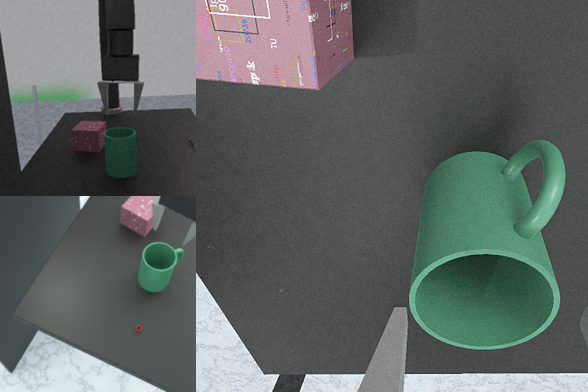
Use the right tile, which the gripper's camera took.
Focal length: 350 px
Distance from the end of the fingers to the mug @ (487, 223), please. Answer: 52 millimetres.
